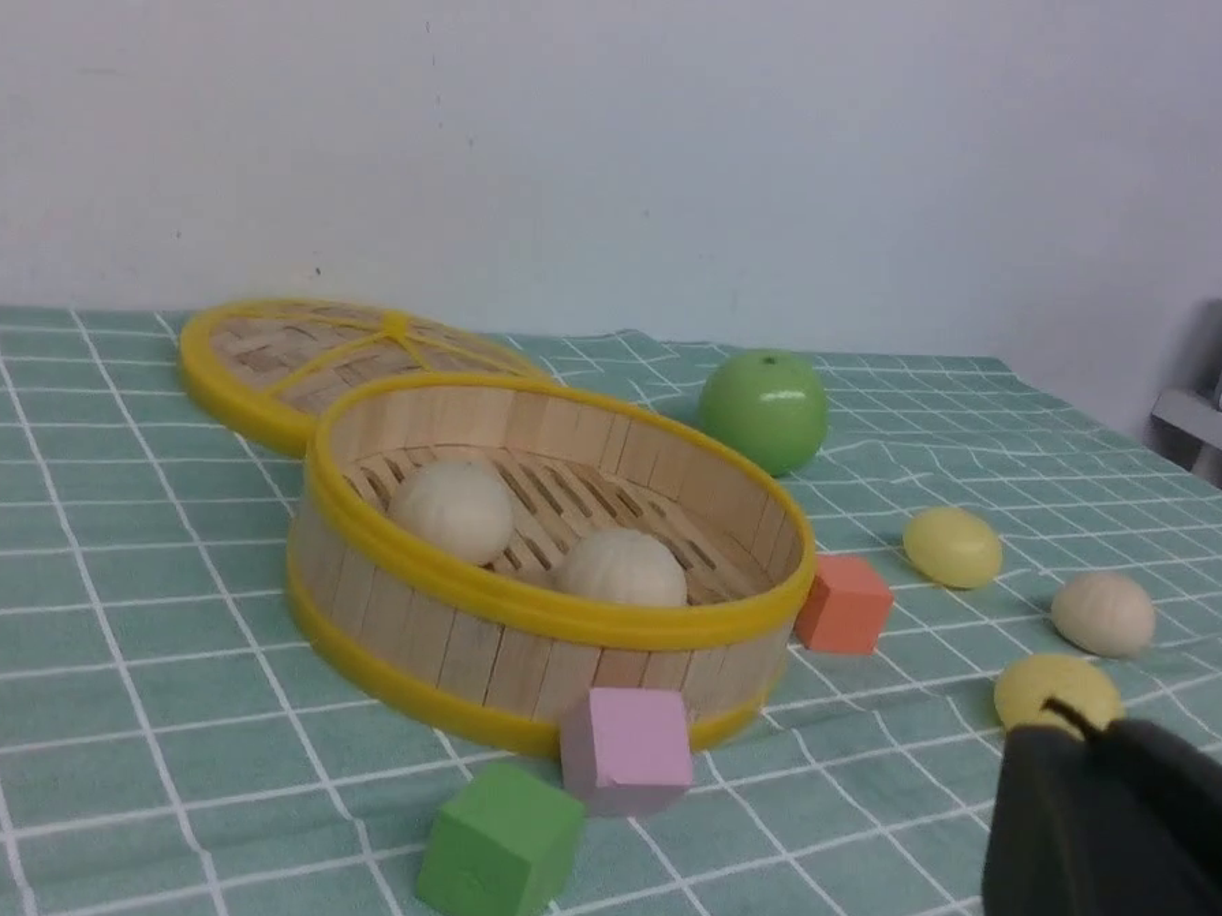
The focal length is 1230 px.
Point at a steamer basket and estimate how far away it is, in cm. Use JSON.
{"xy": [471, 646], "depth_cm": 42.5}
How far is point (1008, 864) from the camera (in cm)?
11.1
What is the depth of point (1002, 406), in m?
1.049
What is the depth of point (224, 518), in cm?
52.6
